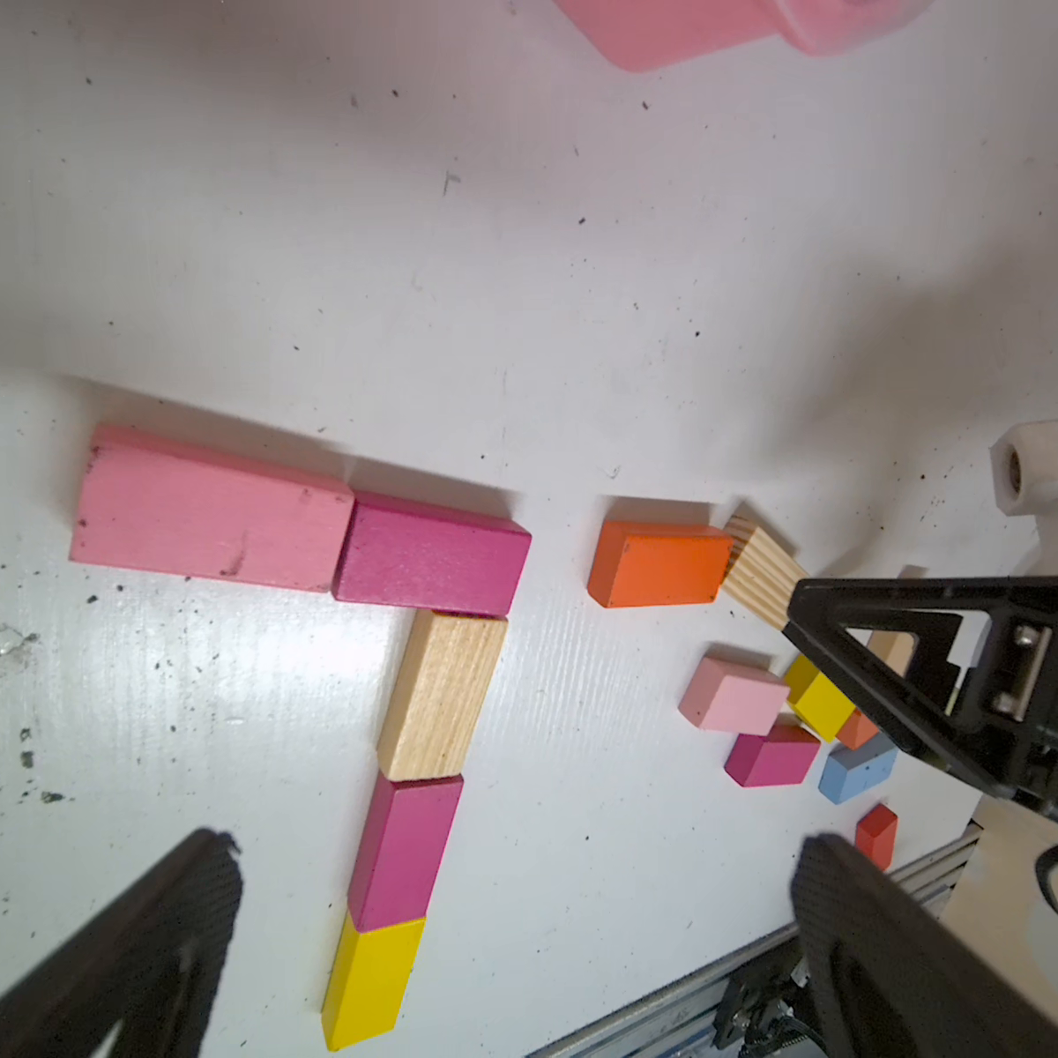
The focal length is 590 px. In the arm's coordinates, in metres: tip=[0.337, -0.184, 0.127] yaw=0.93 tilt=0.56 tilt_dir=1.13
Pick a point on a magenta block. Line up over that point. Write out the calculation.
Magenta block: at (426, 556)
Spot straight below the gripper: (347, 606)
Gap right in the image ≈ 0.024 m
Gap up in the image ≈ 0.009 m
Image right, in the arm's axes = (cos(yaw), sin(yaw)) = (cos(0.93), sin(0.93)) = (0.598, 0.802)
Image up, in the arm's axes = (-sin(yaw), cos(yaw)) = (-0.802, 0.598)
Move = gap right * image right + gap up * image up = 0.024 * (0.598, 0.802) + 0.009 * (-0.802, 0.598) = (0.007, 0.025) m
New position = tip + move = (0.337, -0.184) + (0.007, 0.025) = (0.344, -0.159) m
Length of the move = sqrt(0.007^2 + 0.025^2) = 0.026 m
Lined up before the move (within 0.02 m)? 0.026 >= 0.02, so no
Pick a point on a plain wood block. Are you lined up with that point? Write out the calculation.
Plain wood block: at (455, 644)
Spot straight below the gripper: (347, 606)
Gap right in the image ≈ 0.034 m
Gap up in the image ≈ -0.023 m
Image right, in the arm's axes = (cos(yaw), sin(yaw)) = (cos(0.93), sin(0.93)) = (0.598, 0.802)
Image up, in the arm's axes = (-sin(yaw), cos(yaw)) = (-0.802, 0.598)
Move = gap right * image right + gap up * image up = 0.034 * (0.598, 0.802) + (-0.023) * (-0.802, 0.598) = (0.039, 0.014) m
New position = tip + move = (0.337, -0.184) + (0.039, 0.014) = (0.376, -0.170) m
Length of the move = sqrt(0.039^2 + 0.014^2) = 0.041 m
Lined up (within 0.02 m)? 0.041 >= 0.02, so no
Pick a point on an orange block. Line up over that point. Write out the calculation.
Orange block: at (655, 563)
Spot straight below the gripper: (347, 606)
Gap right in the image ≈ 0.117 m
Gap up in the image ≈ -0.014 m (as if seen from straight overhead; perspective puts the point's pixel above the landing spot)
Image right, in the arm's axes = (cos(yaw), sin(yaw)) = (cos(0.93), sin(0.93)) = (0.598, 0.802)
Image up, in the arm's axes = (-sin(yaw), cos(yaw)) = (-0.802, 0.598)
Move = gap right * image right + gap up * image up = 0.117 * (0.598, 0.802) + (-0.014) * (-0.802, 0.598) = (0.081, 0.085) m
New position = tip + move = (0.337, -0.184) + (0.081, 0.085) = (0.418, -0.099) m
Length of the move = sqrt(0.081^2 + 0.085^2) = 0.117 m
Lined up before the move (within 0.02 m)? 0.117 >= 0.02, so no
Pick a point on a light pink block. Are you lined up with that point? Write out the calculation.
Light pink block: at (731, 699)
Spot straight below the gripper: (347, 606)
Gap right in the image ≈ 0.177 m
Gap up in the image ≈ -0.095 m
Image right, in the arm's axes = (cos(yaw), sin(yaw)) = (cos(0.93), sin(0.93)) = (0.598, 0.802)
Image up, in the arm's axes = (-sin(yaw), cos(yaw)) = (-0.802, 0.598)
Move = gap right * image right + gap up * image up = 0.177 * (0.598, 0.802) + (-0.095) * (-0.802, 0.598) = (0.182, 0.085) m
New position = tip + move = (0.337, -0.184) + (0.182, 0.085) = (0.519, -0.099) m
Length of the move = sqrt(0.182^2 + 0.085^2) = 0.201 m
Lined up (within 0.02 m)? 0.201 >= 0.02, so no
